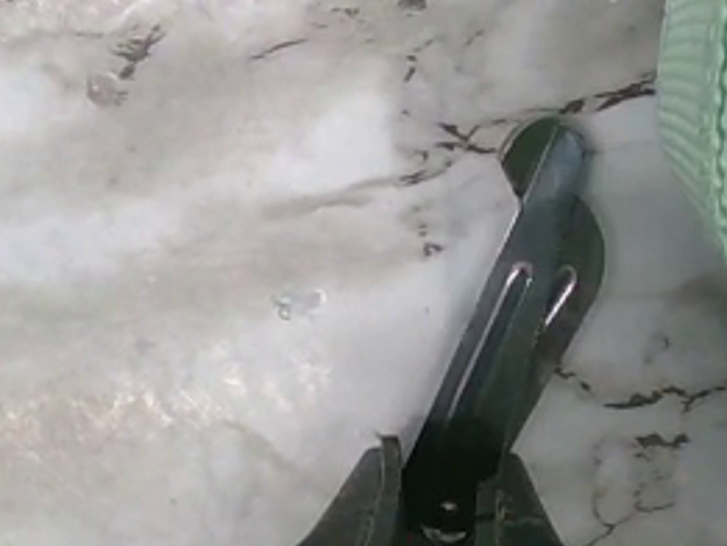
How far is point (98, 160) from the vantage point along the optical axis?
146 mm

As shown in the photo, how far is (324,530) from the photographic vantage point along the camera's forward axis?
11.1cm

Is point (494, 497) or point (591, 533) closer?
point (494, 497)

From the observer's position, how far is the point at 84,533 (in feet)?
0.528

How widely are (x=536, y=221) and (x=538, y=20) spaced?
2.5 cm

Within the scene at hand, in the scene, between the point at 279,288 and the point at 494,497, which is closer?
the point at 494,497

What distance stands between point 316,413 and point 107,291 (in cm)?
3.2

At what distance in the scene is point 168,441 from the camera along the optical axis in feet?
0.510

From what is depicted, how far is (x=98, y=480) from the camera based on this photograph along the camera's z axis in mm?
158

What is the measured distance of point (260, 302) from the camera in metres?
0.148

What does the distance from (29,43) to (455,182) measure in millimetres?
56

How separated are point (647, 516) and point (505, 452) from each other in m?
0.025

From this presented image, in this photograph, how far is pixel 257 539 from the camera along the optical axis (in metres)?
0.157

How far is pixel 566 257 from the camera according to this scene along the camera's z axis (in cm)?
14.1

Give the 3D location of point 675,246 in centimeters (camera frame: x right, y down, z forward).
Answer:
(4.1, -0.3, 13.9)

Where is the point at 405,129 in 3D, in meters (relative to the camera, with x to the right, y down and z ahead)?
(0.006, -0.018, 0.140)

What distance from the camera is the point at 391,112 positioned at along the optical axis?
140 mm

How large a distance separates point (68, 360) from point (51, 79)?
3.8cm

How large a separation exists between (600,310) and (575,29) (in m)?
0.036

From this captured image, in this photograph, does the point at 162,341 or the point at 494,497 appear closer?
the point at 494,497

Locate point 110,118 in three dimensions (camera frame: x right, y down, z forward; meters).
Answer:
(-0.032, -0.019, 0.145)
